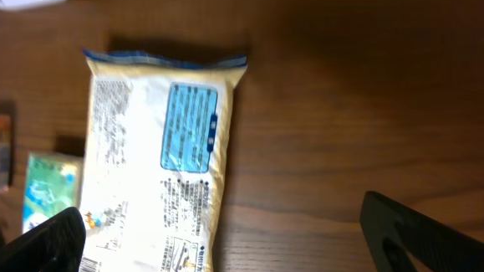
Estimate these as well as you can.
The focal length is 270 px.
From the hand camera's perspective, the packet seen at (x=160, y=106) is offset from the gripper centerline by 0.1 cm up.
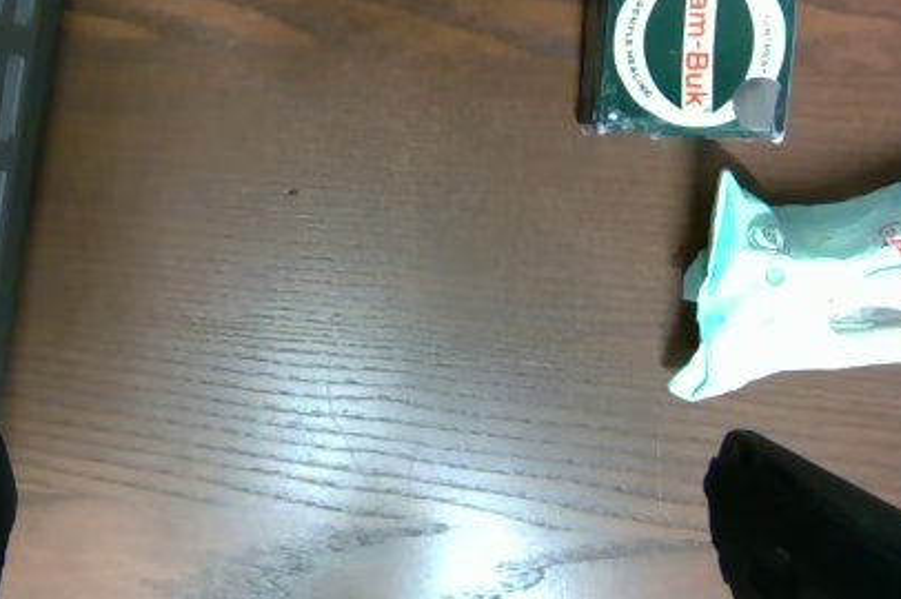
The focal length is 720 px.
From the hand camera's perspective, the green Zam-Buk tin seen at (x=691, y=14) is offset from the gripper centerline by 2.9 cm up.
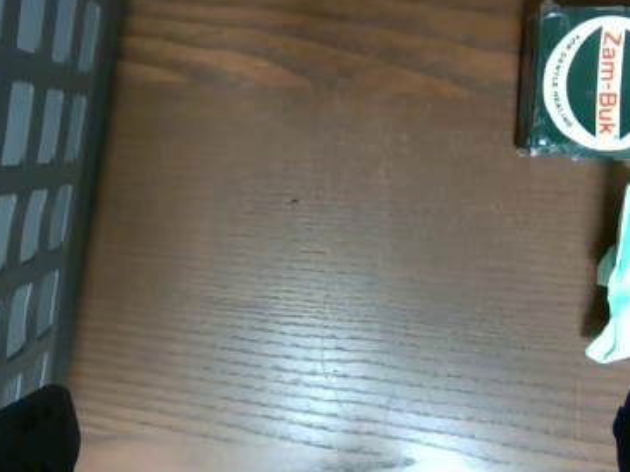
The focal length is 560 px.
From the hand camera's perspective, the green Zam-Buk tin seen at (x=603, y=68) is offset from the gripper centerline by 2.8 cm up.
